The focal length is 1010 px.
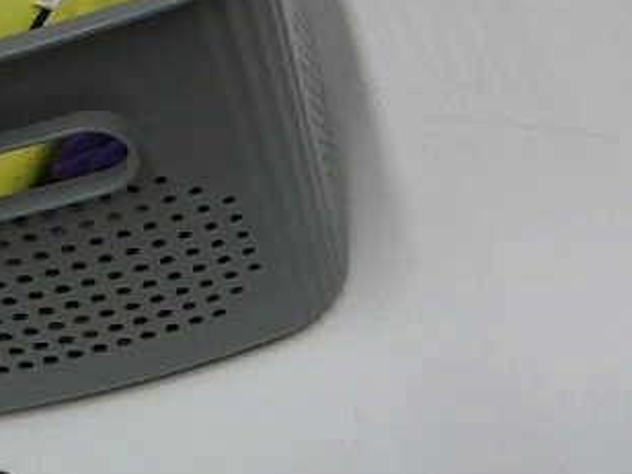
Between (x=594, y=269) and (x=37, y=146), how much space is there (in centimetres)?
23.7

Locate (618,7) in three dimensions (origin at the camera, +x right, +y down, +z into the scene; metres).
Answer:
(0.170, -0.130, 0.562)

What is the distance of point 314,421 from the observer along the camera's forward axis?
418 millimetres

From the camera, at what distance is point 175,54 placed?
0.319 metres

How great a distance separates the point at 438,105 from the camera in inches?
21.05

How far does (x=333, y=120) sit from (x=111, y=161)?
193 mm

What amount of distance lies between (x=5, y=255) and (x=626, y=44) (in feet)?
1.121

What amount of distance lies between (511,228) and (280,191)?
137 mm

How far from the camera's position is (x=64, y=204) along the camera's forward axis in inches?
14.00

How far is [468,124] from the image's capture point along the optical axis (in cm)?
52.1

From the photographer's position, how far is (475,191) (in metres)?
0.487

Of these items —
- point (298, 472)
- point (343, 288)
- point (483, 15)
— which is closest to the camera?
point (298, 472)

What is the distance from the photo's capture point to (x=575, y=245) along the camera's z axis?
0.453 metres

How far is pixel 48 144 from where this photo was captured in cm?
36.5

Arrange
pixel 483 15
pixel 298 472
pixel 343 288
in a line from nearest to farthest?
pixel 298 472, pixel 343 288, pixel 483 15

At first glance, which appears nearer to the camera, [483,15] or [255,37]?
[255,37]

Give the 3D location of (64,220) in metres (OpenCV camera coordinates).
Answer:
(-0.087, -0.006, 0.365)

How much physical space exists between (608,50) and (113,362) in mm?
306

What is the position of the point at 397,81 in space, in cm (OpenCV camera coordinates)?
(4.4, -8.5, 55.4)

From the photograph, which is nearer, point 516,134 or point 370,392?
point 370,392

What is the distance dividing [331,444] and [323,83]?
22.0cm

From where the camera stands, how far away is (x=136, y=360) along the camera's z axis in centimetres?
43.2

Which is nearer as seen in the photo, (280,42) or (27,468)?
(280,42)
